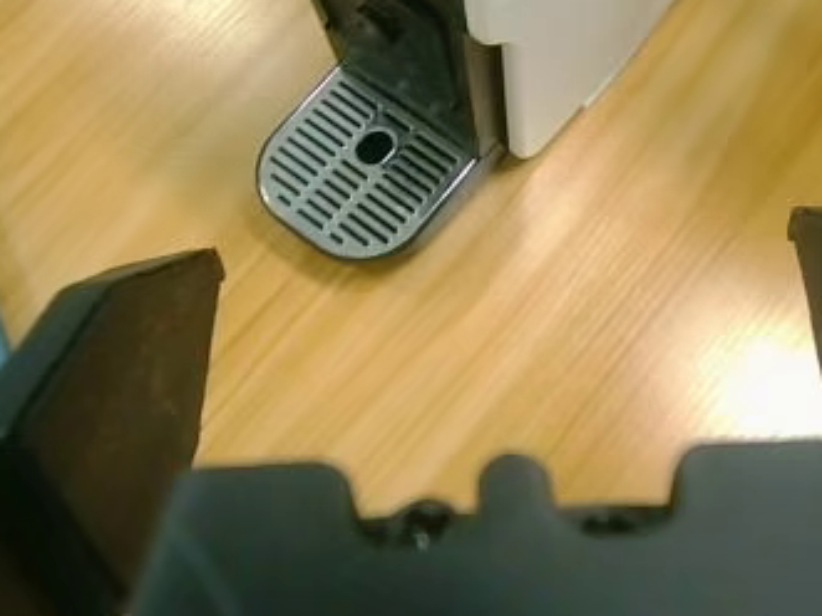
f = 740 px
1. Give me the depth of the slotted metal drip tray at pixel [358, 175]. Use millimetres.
About 329 millimetres from the camera.
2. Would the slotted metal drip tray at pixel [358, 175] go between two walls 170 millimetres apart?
yes
